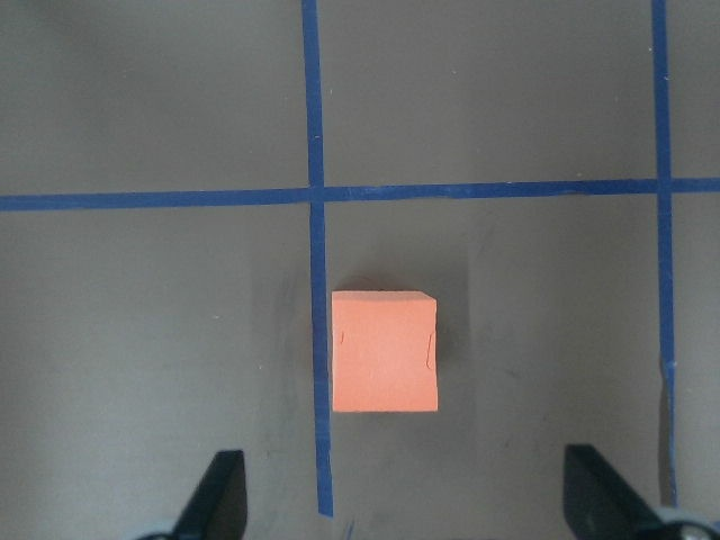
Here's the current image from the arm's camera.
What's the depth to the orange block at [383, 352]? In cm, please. 28.7 centimetres
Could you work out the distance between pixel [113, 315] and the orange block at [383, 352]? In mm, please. 182 millimetres
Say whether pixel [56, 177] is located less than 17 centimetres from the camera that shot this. No
